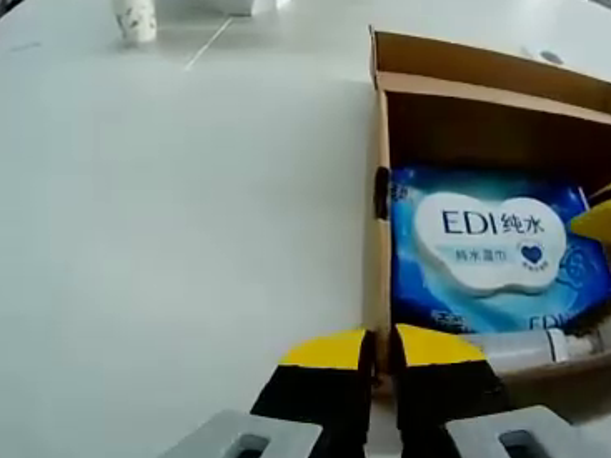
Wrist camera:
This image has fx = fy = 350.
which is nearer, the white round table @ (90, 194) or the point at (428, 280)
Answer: the point at (428, 280)
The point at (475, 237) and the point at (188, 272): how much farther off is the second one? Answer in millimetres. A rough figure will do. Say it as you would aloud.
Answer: forty millimetres
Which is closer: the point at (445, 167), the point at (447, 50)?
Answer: the point at (445, 167)
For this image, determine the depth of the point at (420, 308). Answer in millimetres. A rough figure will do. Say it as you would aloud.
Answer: one hundred sixty-nine millimetres
